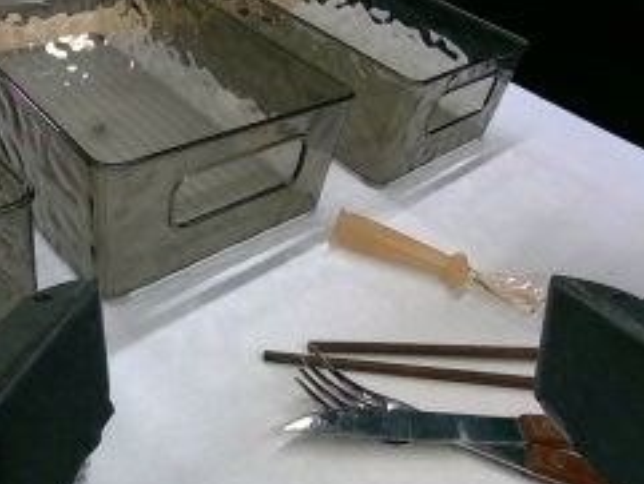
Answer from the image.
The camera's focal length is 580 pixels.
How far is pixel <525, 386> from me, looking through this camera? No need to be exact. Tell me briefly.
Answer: About 28 centimetres from the camera.
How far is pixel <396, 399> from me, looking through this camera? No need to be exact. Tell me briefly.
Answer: About 26 centimetres from the camera.
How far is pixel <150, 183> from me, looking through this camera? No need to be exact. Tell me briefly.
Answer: About 23 centimetres from the camera.
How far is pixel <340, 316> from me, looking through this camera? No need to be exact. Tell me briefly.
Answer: About 29 centimetres from the camera.
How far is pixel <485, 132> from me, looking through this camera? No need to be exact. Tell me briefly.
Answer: About 49 centimetres from the camera.
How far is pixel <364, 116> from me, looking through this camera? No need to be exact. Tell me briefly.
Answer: About 37 centimetres from the camera.
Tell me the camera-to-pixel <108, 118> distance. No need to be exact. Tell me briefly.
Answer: Pixel <108, 118> sits about 37 centimetres away.
